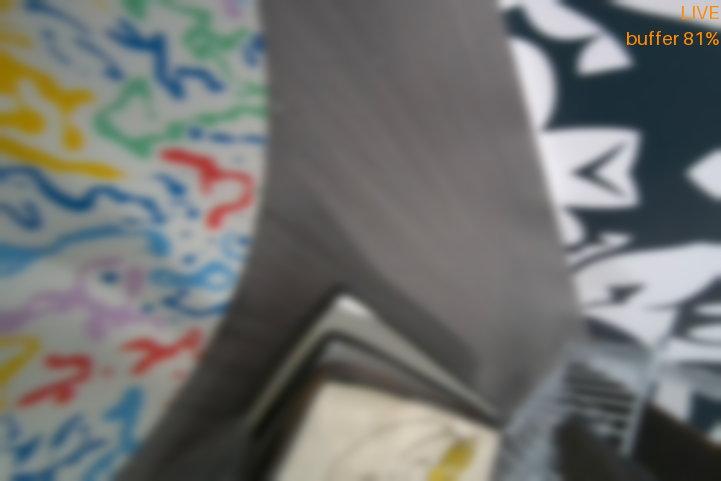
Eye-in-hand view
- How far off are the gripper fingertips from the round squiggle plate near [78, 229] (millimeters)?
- ~99 millimeters
